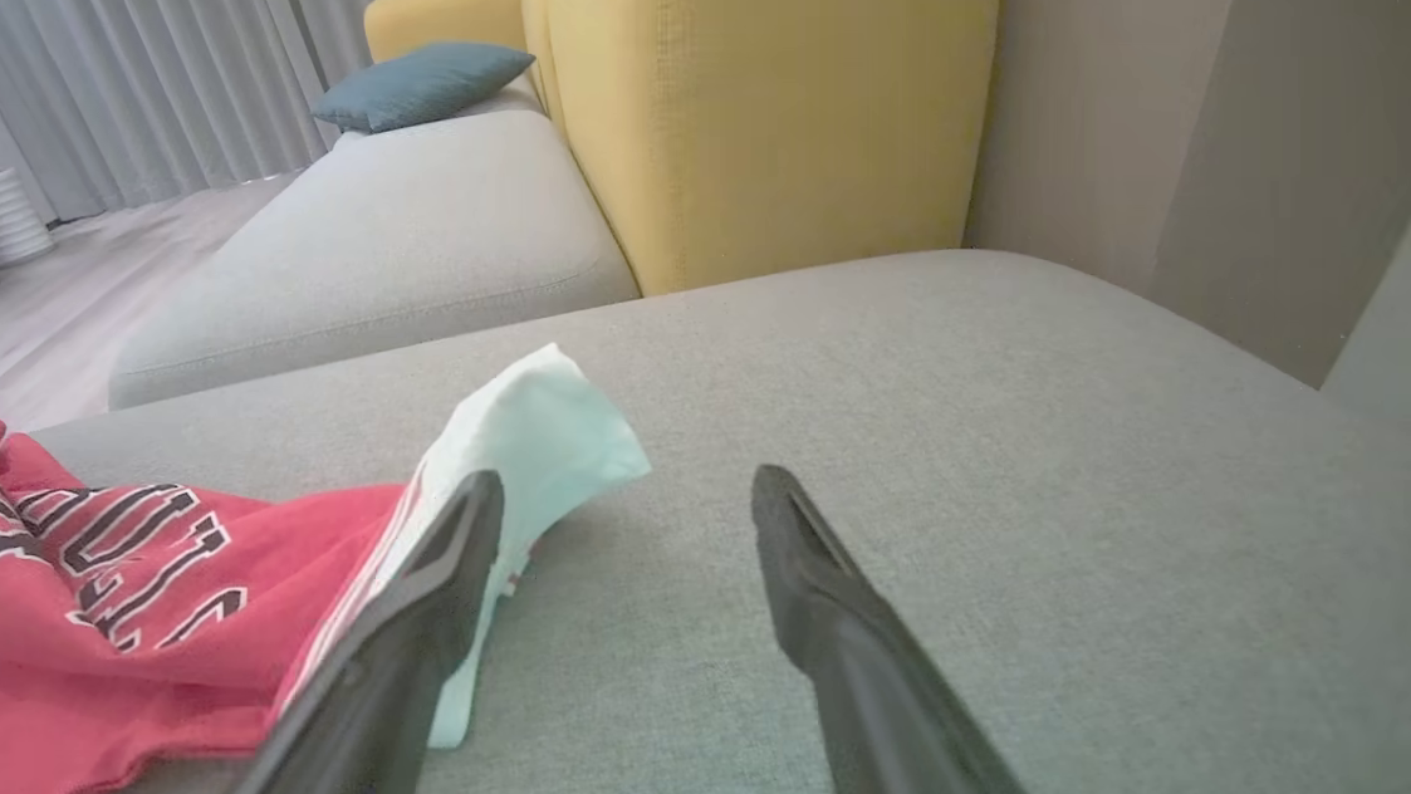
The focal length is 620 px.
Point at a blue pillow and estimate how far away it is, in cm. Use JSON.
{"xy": [424, 84], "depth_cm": 150.0}
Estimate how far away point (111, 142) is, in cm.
317.2
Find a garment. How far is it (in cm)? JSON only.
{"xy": [67, 625], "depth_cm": 20.2}
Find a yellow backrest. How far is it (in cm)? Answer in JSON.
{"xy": [764, 72], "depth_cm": 47.8}
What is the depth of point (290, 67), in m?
3.13
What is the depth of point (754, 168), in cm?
52.0
